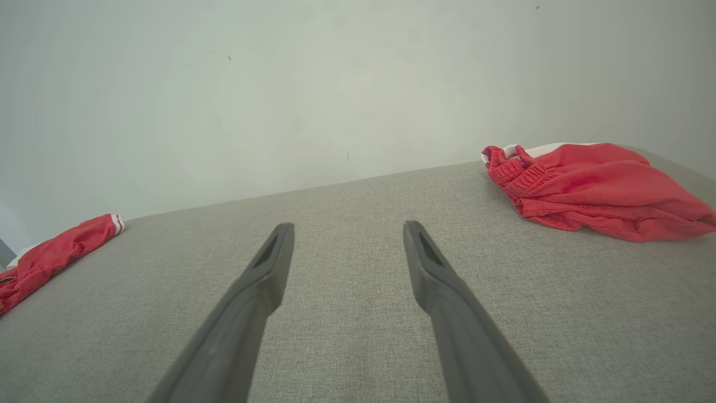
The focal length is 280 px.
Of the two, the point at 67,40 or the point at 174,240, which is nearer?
the point at 174,240

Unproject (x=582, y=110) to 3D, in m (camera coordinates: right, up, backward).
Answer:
(0.432, 0.212, -0.512)

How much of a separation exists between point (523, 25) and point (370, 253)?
0.499 m

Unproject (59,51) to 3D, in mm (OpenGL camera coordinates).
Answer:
(-671, 379, -567)

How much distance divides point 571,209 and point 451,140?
0.362 metres

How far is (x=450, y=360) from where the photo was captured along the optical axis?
0.067 metres

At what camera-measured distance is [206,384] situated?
56 millimetres

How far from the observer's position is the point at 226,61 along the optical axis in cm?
54.6

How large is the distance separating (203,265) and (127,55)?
0.561 m

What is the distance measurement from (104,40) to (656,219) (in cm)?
93.9

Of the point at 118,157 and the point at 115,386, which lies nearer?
the point at 115,386

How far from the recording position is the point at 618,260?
0.693 feet

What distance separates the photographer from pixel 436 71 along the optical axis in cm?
51.4

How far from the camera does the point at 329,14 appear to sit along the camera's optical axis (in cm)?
49.0

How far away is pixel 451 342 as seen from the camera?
6.9cm

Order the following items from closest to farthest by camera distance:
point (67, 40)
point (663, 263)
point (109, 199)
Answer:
1. point (663, 263)
2. point (67, 40)
3. point (109, 199)

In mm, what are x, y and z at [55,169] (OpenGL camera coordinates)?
(-847, 141, -721)

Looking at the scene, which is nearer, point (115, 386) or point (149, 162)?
point (115, 386)

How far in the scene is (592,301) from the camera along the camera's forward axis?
7.43 inches

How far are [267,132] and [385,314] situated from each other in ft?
1.721

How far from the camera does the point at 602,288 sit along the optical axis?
19.5cm

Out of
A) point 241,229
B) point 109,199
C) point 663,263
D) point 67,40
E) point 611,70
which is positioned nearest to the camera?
point 663,263

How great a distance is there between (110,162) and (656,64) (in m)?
1.210
